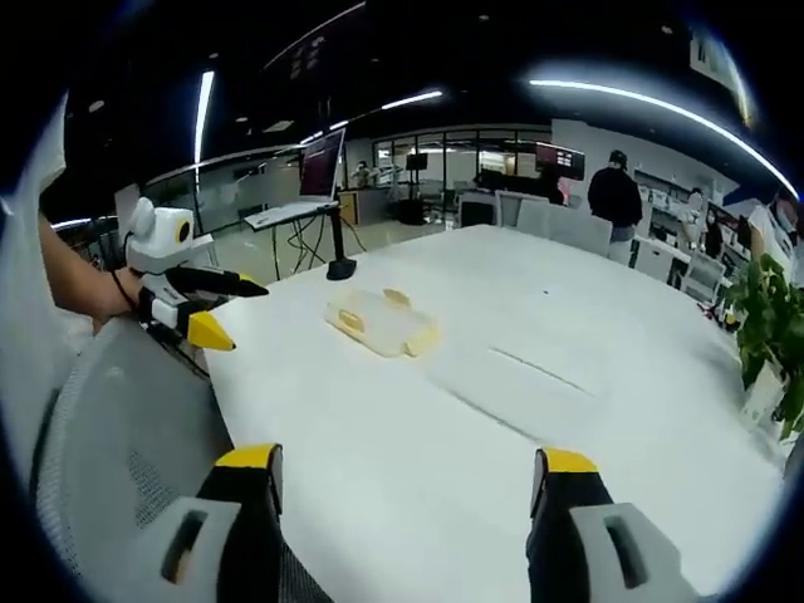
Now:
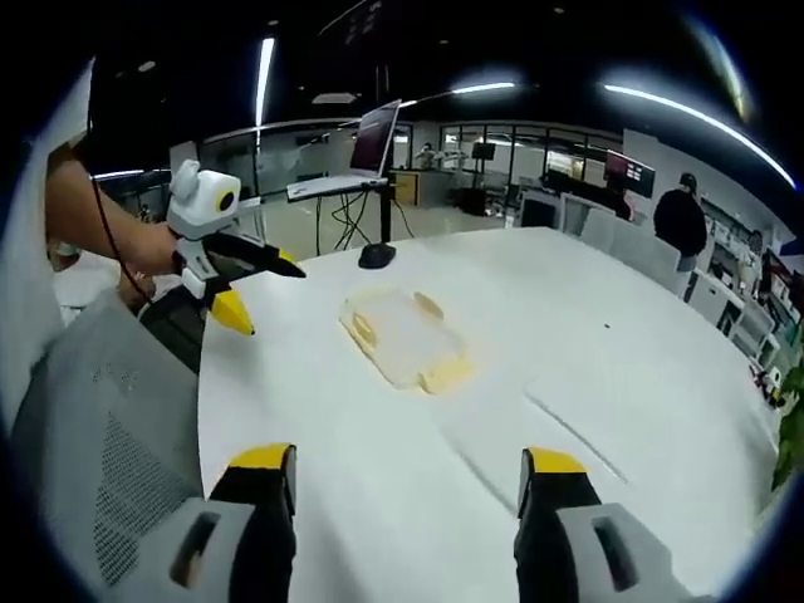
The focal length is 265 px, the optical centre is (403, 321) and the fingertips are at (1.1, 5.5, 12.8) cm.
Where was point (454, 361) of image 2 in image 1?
[426, 333]
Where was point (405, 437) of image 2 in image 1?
[403, 388]
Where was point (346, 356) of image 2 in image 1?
[335, 344]
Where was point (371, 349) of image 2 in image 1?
[360, 334]
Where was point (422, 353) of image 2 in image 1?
[401, 331]
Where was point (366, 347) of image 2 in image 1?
[355, 333]
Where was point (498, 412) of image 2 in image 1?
[470, 360]
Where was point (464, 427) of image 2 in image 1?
[446, 373]
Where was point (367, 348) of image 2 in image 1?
[356, 334]
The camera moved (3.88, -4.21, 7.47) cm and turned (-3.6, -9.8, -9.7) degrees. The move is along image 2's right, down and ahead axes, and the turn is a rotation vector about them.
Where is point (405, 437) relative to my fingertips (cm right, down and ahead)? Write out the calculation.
Match in image 1: (403, 388)
Lens distortion: too large to triangulate
Depth by eye ≈ 21.8 cm
Right of the camera ≈ 0.1 cm
Down from the camera ≈ 10.3 cm
From the fingertips = (right, down, depth) − fingertips = (0.1, 10.3, 21.8) − (1.1, 5.5, 12.8) = (-1.0, 4.8, 9.0) cm
Would the fingertips close on that exact spot? no
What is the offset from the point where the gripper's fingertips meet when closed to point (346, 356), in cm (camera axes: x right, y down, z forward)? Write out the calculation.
Match in image 1: (335, 344)
Lens distortion: small
With the camera's turn undone = (335, 344) rotated by (3.6, 9.8, 9.7) degrees = (380, 319)
Disparity in y = 319 − 356 = -37 px
Pixels from centre = 319 − 321 = -2 px
Depth = (focal length × move down − pixels from centre × move ahead) ÷ disparity = (265 × (-4.21) − (-2) × 7.47) ÷ (-37) = (-1115.65 − (-14.94)) ÷ (-37) = -1100.71 ÷ (-37) = 29.7 cm
Right of the camera ≈ -6.6 cm
Down from the camera ≈ 4.0 cm
From the fingertips = (right, down, depth) − fingertips = (-6.6, 4.0, 29.7) − (1.1, 5.5, 12.8) = (-7.7, -1.5, 16.9) cm
Would the fingertips close on that exact spot? no
